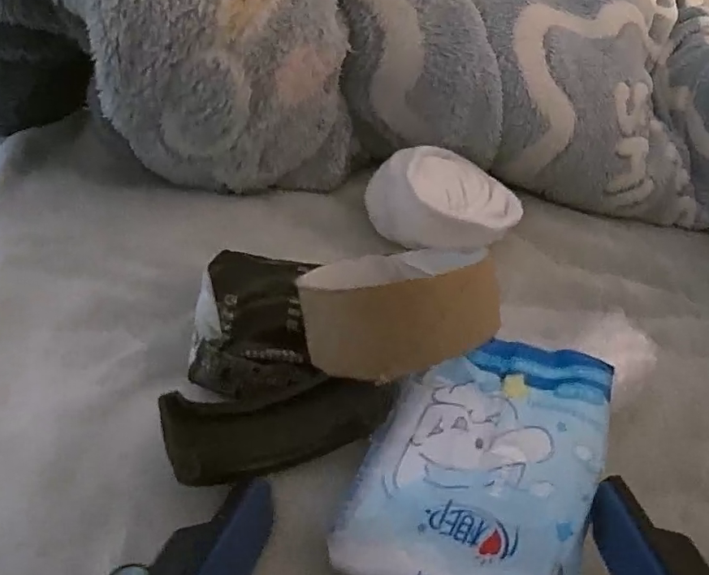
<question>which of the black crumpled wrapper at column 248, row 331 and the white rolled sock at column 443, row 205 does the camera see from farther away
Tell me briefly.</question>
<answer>The white rolled sock sits farther back.</answer>
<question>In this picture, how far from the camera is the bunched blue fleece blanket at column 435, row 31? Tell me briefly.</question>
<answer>I'd estimate 19.9 cm.</answer>
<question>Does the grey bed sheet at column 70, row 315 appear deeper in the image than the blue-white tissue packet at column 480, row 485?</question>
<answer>yep</answer>
